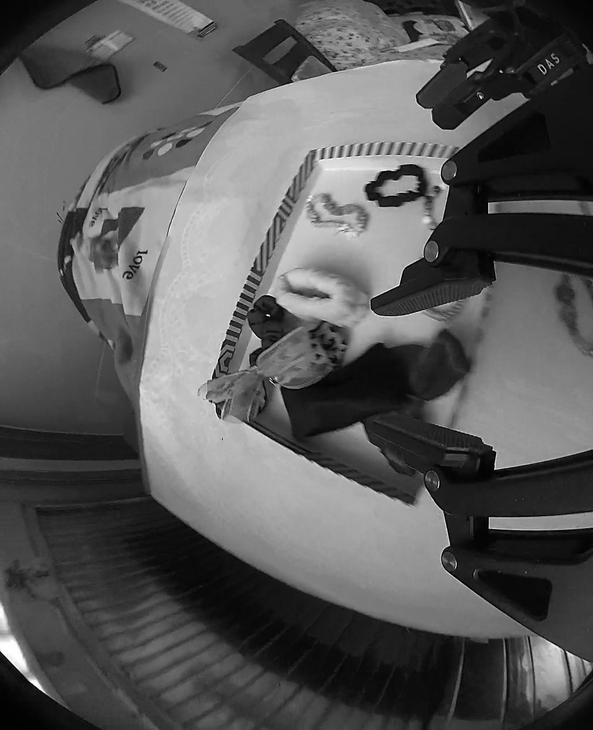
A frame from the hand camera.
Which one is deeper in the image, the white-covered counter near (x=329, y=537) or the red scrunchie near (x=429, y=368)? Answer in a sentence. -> Of the red scrunchie near (x=429, y=368) and the white-covered counter near (x=329, y=537), the one farther from the camera is the white-covered counter.
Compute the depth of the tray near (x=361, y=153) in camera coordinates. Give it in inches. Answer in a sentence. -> From the viewpoint of this photo, the tray near (x=361, y=153) is 10.2 in away.
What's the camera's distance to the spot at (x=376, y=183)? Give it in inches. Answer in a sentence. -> The camera is separated from the spot at (x=376, y=183) by 10.0 in.
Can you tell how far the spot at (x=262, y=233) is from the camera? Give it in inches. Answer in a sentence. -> The spot at (x=262, y=233) sits 12.5 in from the camera.
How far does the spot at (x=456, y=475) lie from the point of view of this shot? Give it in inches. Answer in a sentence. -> Relative to the camera, the spot at (x=456, y=475) sits at a depth of 2.7 in.
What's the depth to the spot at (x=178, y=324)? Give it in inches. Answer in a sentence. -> The camera is separated from the spot at (x=178, y=324) by 12.7 in.
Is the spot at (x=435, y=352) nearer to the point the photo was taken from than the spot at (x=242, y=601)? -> Yep.
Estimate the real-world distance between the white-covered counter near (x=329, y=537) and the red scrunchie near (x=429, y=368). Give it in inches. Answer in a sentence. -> The vector from the white-covered counter near (x=329, y=537) to the red scrunchie near (x=429, y=368) has a length of 7.0 in.
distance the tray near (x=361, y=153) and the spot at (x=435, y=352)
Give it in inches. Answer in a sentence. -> distance from the tray near (x=361, y=153) to the spot at (x=435, y=352) is roughly 9.9 in
